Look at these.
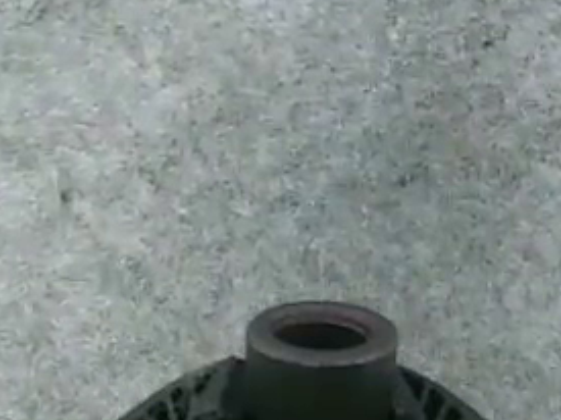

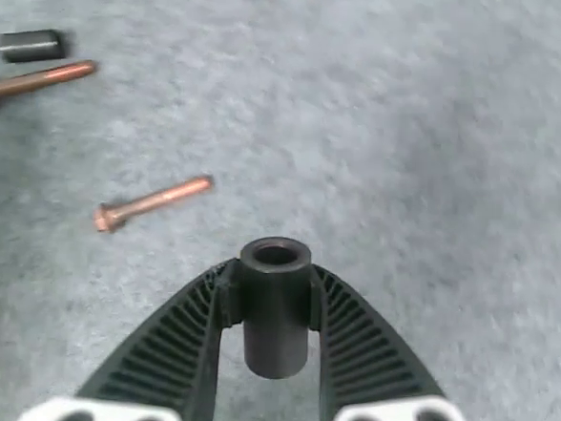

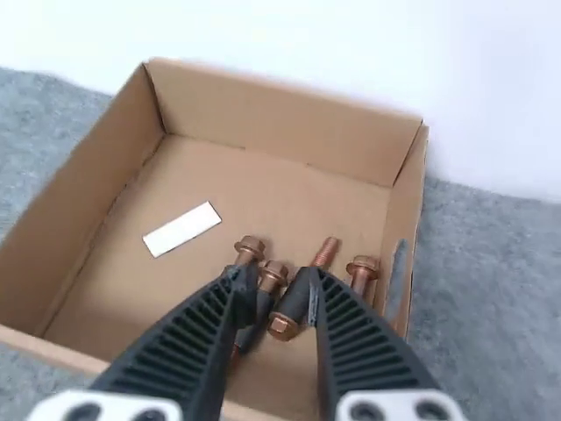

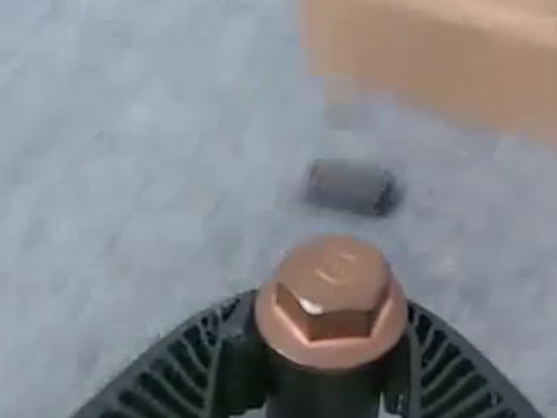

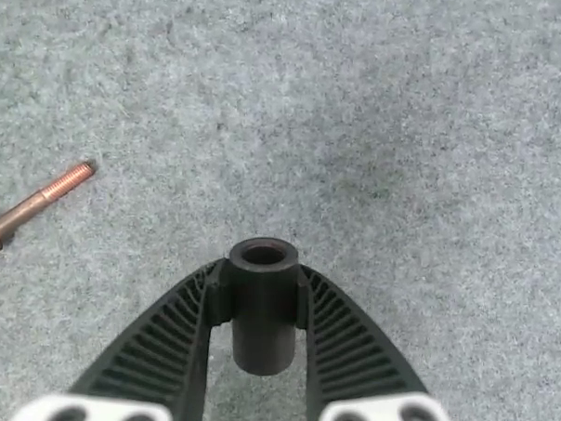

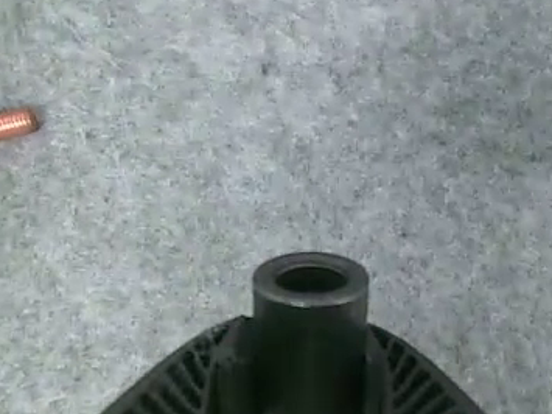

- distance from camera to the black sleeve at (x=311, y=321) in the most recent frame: 0.115 m
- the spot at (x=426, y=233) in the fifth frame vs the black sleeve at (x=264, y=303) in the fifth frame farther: the spot at (x=426, y=233) in the fifth frame
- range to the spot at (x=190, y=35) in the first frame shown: 0.313 m
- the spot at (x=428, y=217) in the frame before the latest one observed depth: 0.266 m
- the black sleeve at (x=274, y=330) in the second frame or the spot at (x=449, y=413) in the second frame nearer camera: the spot at (x=449, y=413) in the second frame
